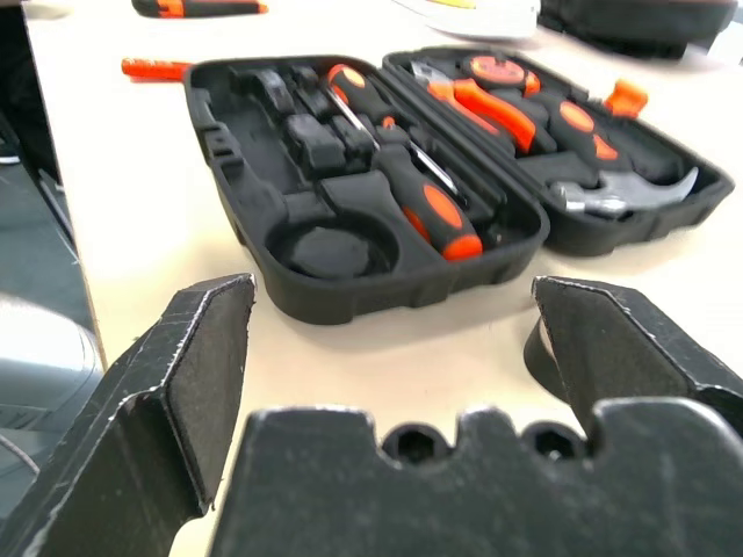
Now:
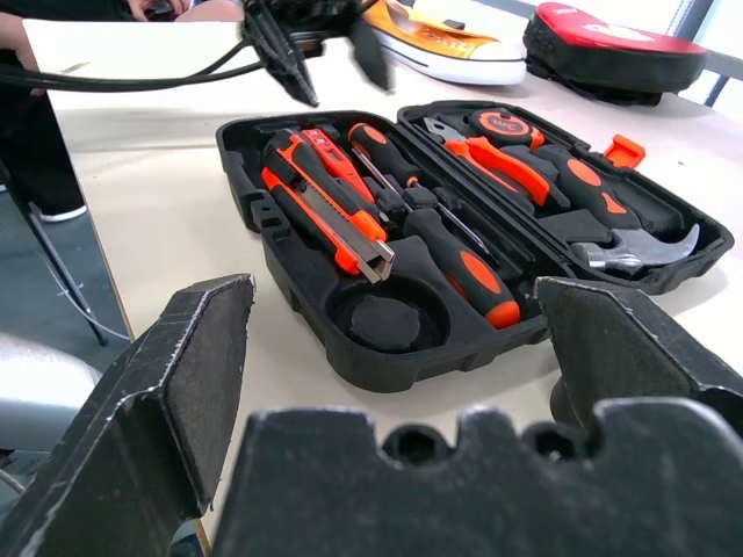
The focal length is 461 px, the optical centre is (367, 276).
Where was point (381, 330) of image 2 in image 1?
[325, 261]
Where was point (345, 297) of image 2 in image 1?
[293, 229]
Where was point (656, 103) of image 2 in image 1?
[679, 58]
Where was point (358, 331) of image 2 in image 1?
[298, 260]
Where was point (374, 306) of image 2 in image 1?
[321, 238]
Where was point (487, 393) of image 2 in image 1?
[439, 332]
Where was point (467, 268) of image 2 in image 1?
[429, 203]
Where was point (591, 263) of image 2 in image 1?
[569, 205]
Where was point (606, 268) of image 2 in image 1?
[586, 211]
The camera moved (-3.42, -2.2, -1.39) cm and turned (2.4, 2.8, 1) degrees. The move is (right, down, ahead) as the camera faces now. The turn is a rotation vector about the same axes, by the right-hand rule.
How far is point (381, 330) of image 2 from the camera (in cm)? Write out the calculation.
Match in image 1: (325, 261)
Lens distortion: small
Without the rotation = (325, 261) rotated by (-2.4, -2.8, -1) degrees = (302, 281)
Disparity in x = 302 - 381 = -79 px
Pixels from centre = 302 - 367 = -65 px
Depth = (focal length * move right - pixels from centre * move ahead) / disparity = (461 * (-3.42) - (-65) * (-1.39)) / (-79) = (-1576.62 - 90.35) / (-79) = -1666.97 / (-79) = 21.1 cm
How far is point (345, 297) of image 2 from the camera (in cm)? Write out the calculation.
Match in image 1: (293, 229)
Lens distortion: small
Without the rotation = (293, 229) rotated by (-2.4, -2.8, -1) degrees = (269, 250)
Disparity in x = 269 - 345 = -76 px
Pixels from centre = 269 - 367 = -98 px
Depth = (focal length * move right - pixels from centre * move ahead) / disparity = (461 * (-3.42) - (-98) * (-1.39)) / (-76) = (-1576.62 - 136.22) / (-76) = -1712.84 / (-76) = 22.5 cm
